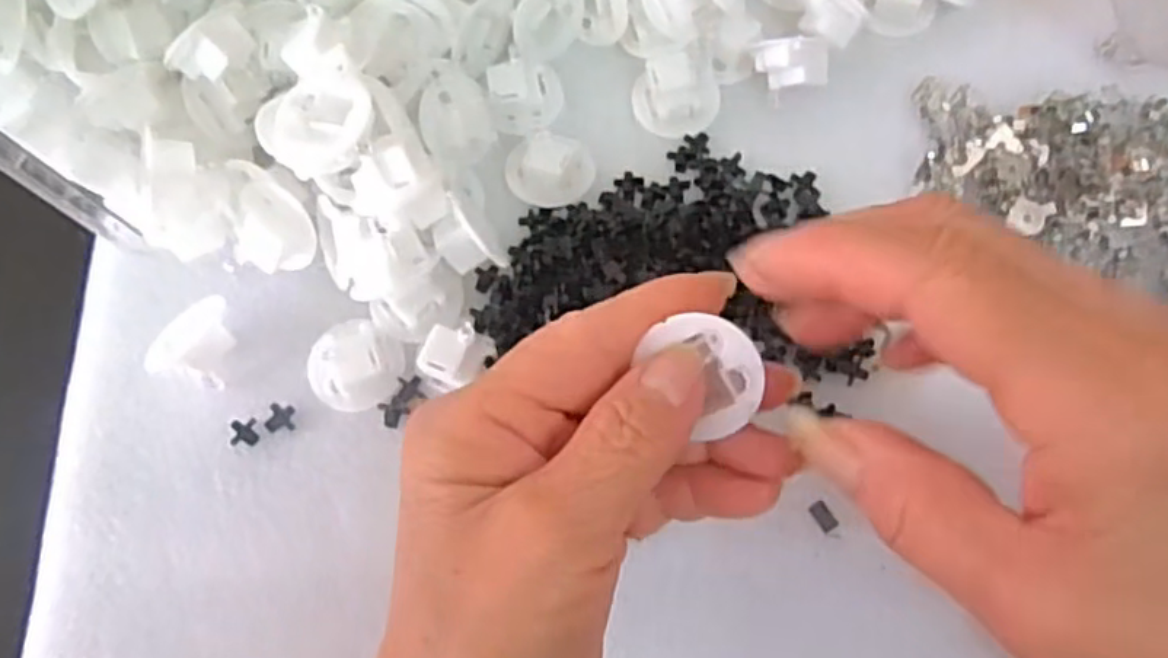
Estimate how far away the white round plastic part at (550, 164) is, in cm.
31.8
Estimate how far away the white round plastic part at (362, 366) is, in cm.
30.2
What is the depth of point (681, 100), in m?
0.325
